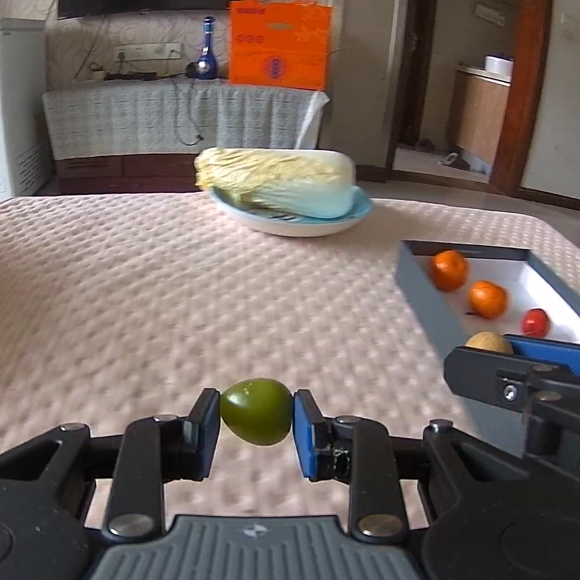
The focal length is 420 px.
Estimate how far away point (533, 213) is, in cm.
222.8
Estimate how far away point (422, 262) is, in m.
0.40
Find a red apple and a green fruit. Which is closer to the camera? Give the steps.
Red apple: at (535, 322), depth: about 31.8 cm
Green fruit: at (256, 409), depth: about 14.4 cm
Compare the depths: 14.4 < 31.8
Answer: green fruit
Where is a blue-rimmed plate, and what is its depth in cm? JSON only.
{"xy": [265, 221], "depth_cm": 44.5}
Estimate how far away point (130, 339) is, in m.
0.32
